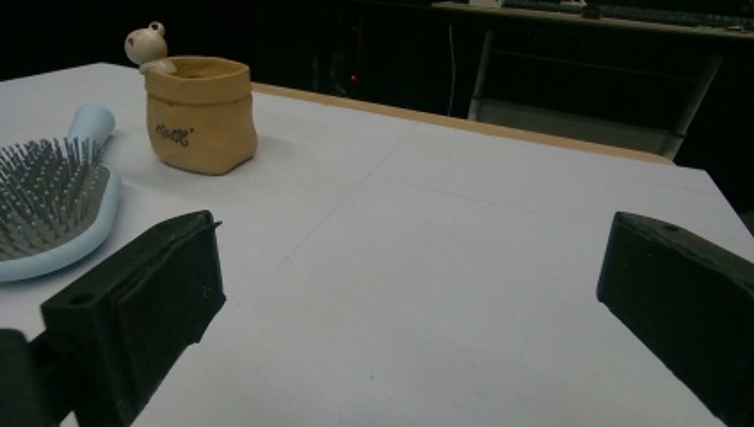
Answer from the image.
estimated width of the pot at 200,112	3.1 in
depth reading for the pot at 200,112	10.9 in
